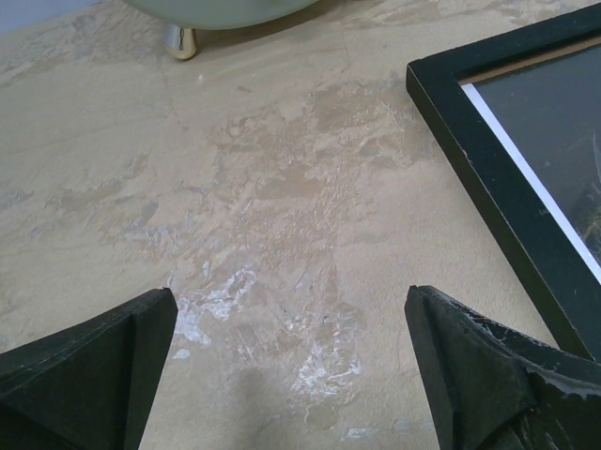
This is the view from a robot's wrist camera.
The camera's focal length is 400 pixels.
### What's the camera-distance offset of the spot at pixel column 313, row 302 beyond the spot at pixel column 84, row 353? Reply in plain English.
Something like 10.5 cm.

### Which is closer to the camera if you compare the spot at pixel column 175, row 193 and the spot at pixel column 14, row 144? Reply in plain English.
The closer one is the spot at pixel column 175, row 193.

### Need depth of the spot at pixel column 16, row 338 from the camera. Reply in plain English.
About 21.9 cm from the camera.

### the depth at the spot at pixel column 351, row 263? Reply in plain English.
About 20.5 cm.

